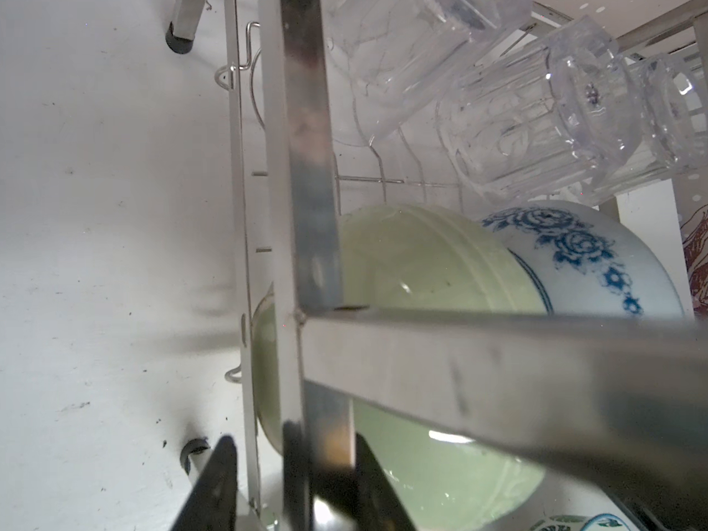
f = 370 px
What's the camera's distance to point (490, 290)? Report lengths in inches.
4.7 in
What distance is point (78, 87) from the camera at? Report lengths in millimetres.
173 mm
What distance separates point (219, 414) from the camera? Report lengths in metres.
0.209 m
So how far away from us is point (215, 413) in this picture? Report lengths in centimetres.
20.8 cm
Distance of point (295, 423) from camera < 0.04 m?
no
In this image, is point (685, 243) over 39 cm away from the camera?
yes
